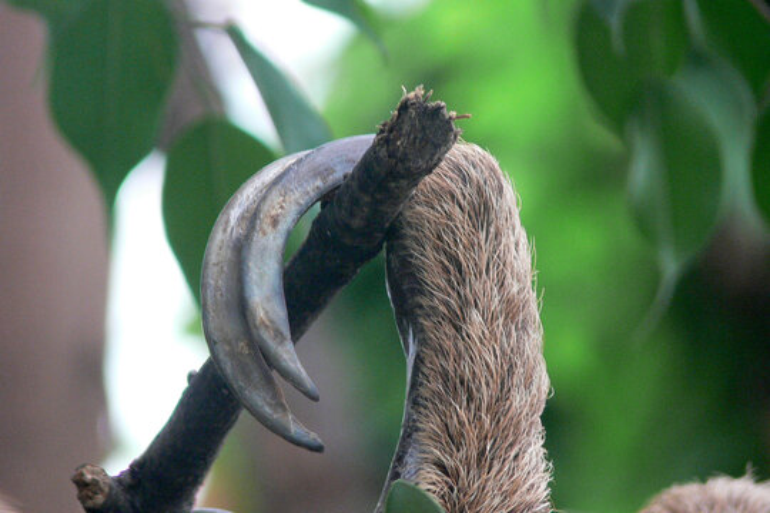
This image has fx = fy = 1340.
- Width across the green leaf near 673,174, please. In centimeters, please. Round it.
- 3 cm.
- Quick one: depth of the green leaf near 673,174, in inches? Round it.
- 17 in.
